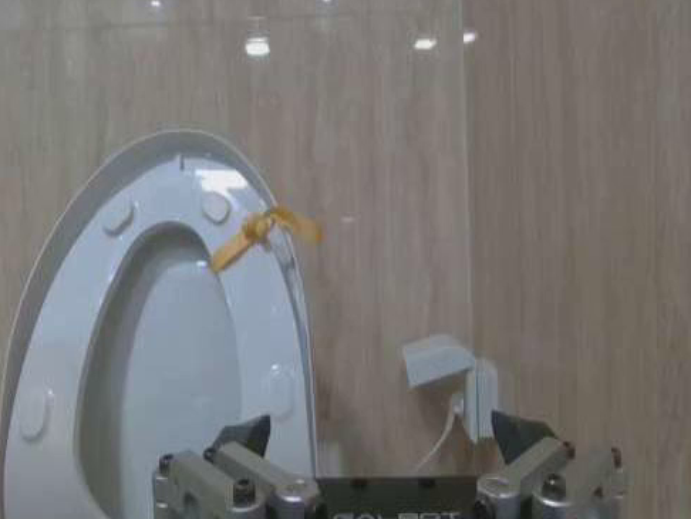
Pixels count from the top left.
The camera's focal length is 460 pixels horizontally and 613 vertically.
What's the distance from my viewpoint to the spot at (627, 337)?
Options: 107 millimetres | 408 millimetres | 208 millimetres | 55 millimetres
408 millimetres
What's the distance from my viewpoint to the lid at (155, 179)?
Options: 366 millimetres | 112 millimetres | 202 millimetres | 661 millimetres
661 millimetres
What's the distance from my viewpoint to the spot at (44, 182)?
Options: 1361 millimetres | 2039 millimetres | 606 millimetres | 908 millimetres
908 millimetres
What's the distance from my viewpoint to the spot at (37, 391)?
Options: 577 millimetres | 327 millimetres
577 millimetres
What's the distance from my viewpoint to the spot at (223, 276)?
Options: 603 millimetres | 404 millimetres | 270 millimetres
603 millimetres
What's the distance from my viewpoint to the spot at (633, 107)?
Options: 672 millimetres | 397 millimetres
397 millimetres
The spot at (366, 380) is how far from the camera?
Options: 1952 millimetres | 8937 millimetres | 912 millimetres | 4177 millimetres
912 millimetres
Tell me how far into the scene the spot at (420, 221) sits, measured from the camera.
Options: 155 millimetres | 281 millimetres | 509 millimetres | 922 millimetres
922 millimetres
